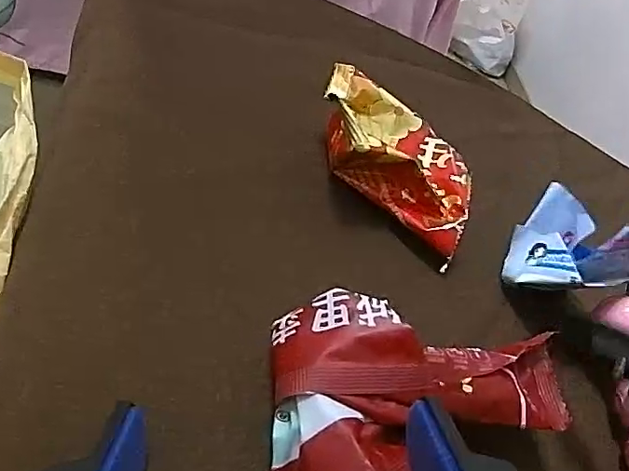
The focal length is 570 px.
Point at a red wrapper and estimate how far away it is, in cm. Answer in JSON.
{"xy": [351, 426], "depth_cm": 13.5}
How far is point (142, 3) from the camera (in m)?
0.270
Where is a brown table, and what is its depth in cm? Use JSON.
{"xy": [187, 241], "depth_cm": 18.3}
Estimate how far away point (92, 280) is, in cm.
16.0
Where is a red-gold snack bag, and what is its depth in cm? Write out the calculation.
Pixel: (399, 164)
Opposite edges: (332, 108), (466, 222)
Size in the image = √((466 - 332)² + (222 - 108)²) = 176 px
Physical size ≈ 7.3 cm
Depth = focal length × physical size / size in the image = 570 × 7.3 / 176 = 23.6 cm
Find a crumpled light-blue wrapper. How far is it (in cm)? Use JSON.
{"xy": [567, 249], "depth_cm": 23.4}
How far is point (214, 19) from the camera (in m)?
0.285
